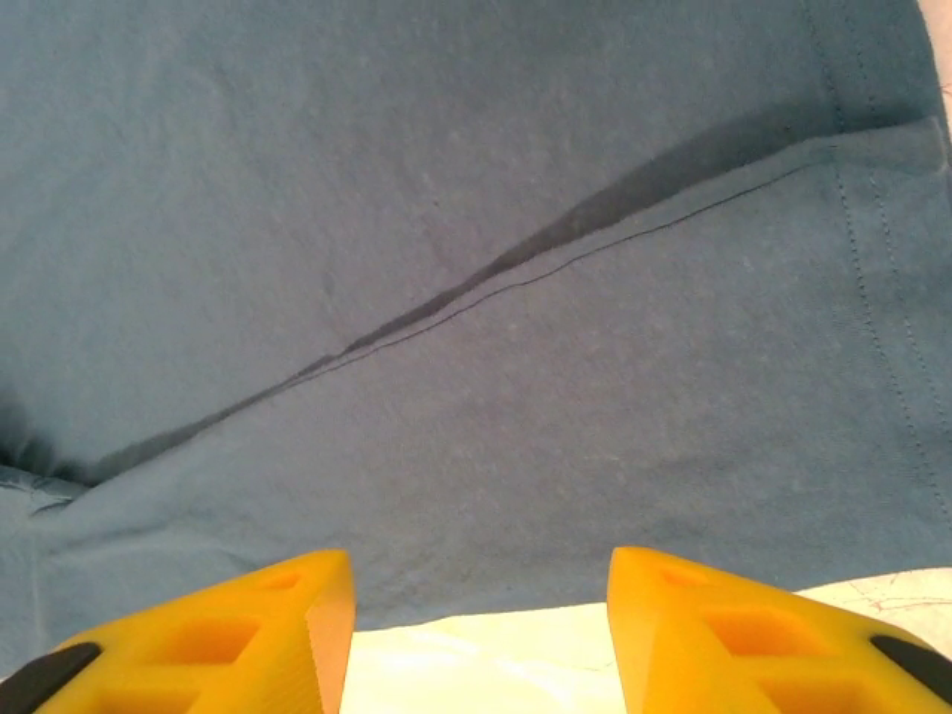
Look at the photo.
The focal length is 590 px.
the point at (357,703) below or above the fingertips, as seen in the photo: below
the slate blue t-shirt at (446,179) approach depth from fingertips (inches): 4.6
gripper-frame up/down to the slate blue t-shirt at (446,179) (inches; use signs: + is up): 1.7
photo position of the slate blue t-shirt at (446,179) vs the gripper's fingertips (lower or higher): higher
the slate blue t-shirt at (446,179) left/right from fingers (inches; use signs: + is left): 0.3
